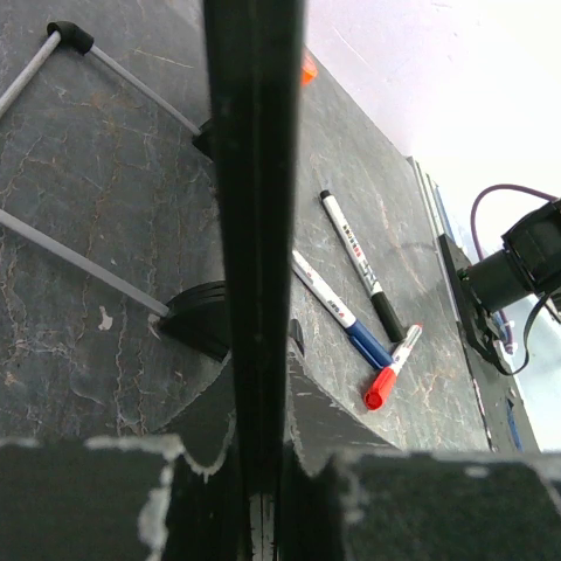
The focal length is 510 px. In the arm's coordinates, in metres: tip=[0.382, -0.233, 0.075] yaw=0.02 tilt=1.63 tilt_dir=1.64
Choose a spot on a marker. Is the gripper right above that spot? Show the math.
Marker: at (381, 304)
Where the gripper would land: (140, 430)
Error right in the image: about 0.186 m
Error up in the image: about 0.174 m
Image right, in the arm's axes = (cos(yaw), sin(yaw)) = (cos(0.02), sin(0.02)) = (1.000, 0.020)
Image up, in the arm's axes = (-sin(yaw), cos(yaw)) = (-0.020, 1.000)
Move = error right * image right + error up * image up = 0.186 * (1.000, 0.020) + 0.174 * (-0.020, 1.000) = (0.183, 0.178) m
New position = tip + move = (0.382, -0.233) + (0.183, 0.178) = (0.565, -0.055) m
Length of the move = sqrt(0.183^2 + 0.178^2) = 0.255 m
Lined up (within 0.02 m)? 0.255 >= 0.02, so no
